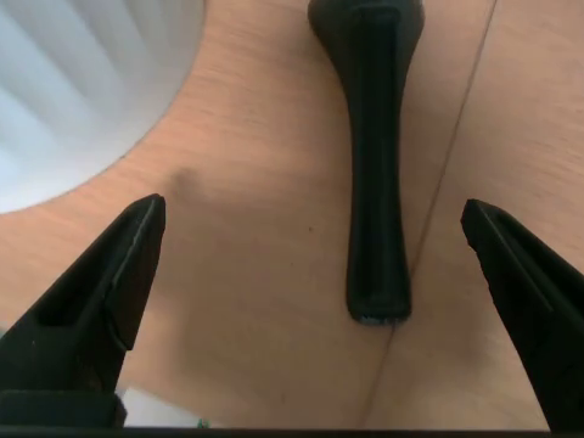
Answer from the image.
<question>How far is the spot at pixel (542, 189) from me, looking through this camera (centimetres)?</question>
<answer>16.5 cm</answer>
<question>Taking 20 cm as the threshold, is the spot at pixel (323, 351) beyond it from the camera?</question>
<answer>no</answer>
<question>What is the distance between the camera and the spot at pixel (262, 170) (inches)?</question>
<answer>6.6 in</answer>
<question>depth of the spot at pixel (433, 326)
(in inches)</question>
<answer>5.9 in</answer>
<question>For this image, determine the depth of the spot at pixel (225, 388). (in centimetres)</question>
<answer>14.3 cm</answer>
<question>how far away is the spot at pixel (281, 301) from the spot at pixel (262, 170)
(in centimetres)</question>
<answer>5.4 cm</answer>
